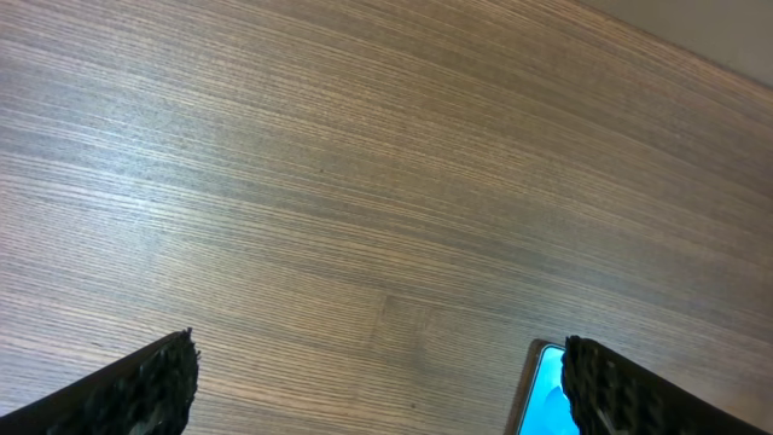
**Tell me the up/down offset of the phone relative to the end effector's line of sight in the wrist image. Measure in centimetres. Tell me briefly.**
21.0 centimetres down.

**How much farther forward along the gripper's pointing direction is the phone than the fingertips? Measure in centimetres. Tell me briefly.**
Around 14.2 centimetres forward.

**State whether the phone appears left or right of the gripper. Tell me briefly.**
That's right.

